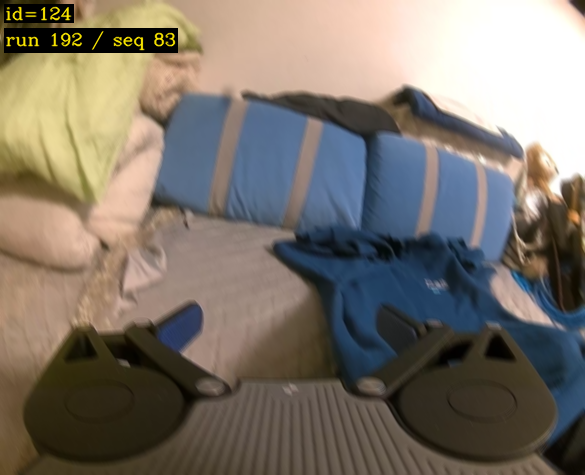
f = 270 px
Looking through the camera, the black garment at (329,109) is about 704 millimetres away.
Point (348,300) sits 426 millimetres from the camera.
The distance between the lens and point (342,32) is 794 millimetres.
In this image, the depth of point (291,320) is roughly 410 millimetres.
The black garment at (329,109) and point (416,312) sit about 583 millimetres from each other.
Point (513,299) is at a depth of 569 millimetres.
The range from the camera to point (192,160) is 617 millimetres.
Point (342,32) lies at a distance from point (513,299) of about 1090 millimetres.
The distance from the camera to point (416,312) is 466 millimetres.
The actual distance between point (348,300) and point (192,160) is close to 489 millimetres.
